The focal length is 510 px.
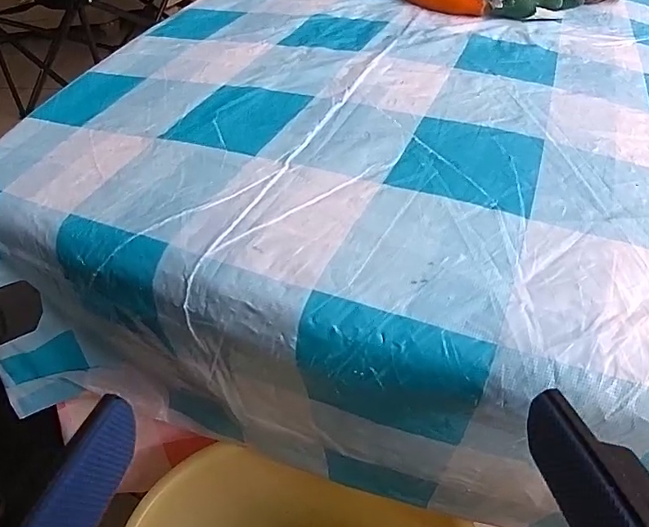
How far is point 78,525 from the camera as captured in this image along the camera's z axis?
75 millimetres

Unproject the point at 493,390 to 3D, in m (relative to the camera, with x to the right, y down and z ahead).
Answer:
(0.044, 0.033, 0.124)

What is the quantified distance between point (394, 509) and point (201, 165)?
0.901 feet

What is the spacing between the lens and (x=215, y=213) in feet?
0.565

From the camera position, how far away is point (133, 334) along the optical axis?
193mm

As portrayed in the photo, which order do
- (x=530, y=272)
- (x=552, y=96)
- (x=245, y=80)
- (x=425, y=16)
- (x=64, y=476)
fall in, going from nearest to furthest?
(x=64, y=476) → (x=530, y=272) → (x=552, y=96) → (x=245, y=80) → (x=425, y=16)

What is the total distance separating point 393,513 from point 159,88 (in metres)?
0.326

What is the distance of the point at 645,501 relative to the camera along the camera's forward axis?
6.4 centimetres

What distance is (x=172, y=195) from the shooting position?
182 millimetres

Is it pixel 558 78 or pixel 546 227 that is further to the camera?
pixel 558 78

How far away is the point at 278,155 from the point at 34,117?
165 millimetres

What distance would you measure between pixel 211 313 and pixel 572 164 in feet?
0.478

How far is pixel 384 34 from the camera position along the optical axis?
0.280 metres

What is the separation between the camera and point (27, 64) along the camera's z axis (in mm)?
1508

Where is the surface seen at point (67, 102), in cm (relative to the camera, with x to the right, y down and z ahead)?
(-15.0, -9.4, 25.6)

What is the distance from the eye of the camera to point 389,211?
16.7 cm

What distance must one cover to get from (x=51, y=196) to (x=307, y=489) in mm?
278

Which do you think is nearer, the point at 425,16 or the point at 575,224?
the point at 575,224

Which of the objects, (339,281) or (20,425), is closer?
(339,281)

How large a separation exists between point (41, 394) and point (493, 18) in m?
0.374

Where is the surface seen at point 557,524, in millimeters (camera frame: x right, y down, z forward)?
(106, 120, 190)

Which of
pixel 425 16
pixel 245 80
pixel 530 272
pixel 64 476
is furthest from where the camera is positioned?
pixel 425 16

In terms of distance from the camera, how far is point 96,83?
0.269m
